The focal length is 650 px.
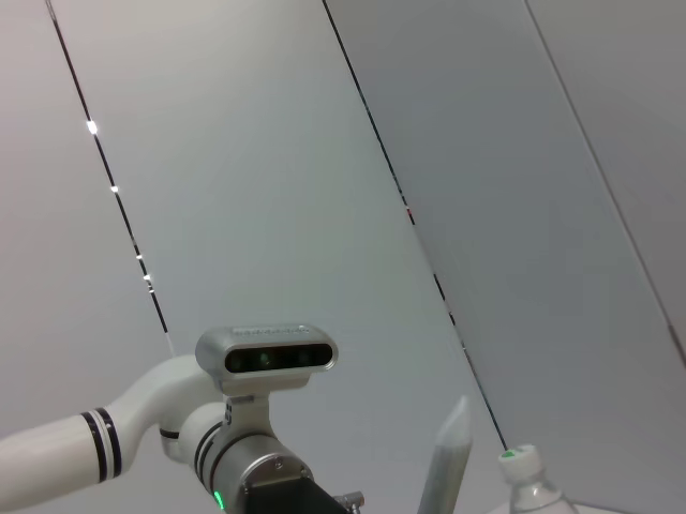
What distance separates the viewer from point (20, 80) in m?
0.90

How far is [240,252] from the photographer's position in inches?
36.96

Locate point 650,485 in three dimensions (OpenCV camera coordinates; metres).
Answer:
(0.327, 0.248, 0.716)

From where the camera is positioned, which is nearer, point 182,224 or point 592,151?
point 592,151

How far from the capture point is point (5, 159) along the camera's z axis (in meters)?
0.87

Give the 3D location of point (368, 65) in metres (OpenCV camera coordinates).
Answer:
(0.027, -0.294, 0.992)

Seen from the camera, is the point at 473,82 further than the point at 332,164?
No

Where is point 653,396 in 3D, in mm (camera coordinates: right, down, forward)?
(310, 141, 671)

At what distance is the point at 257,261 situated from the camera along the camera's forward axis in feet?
3.09

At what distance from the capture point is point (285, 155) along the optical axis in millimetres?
985

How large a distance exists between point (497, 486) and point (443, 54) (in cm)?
62.2

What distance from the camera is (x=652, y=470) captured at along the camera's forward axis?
0.71m

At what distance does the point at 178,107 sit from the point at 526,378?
624mm

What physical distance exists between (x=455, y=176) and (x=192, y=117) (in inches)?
15.53

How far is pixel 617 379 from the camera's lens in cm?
71.1

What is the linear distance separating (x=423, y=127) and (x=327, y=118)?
0.18 metres

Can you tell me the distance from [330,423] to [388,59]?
52.7 cm

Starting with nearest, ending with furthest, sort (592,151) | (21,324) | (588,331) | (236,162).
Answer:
(592,151)
(588,331)
(21,324)
(236,162)

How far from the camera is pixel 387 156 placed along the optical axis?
1.02 m

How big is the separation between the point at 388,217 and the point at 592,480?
1.507 ft

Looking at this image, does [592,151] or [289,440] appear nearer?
[592,151]

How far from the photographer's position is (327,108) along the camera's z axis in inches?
40.08

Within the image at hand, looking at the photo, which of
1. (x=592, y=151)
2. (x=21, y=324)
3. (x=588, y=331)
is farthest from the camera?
(x=21, y=324)
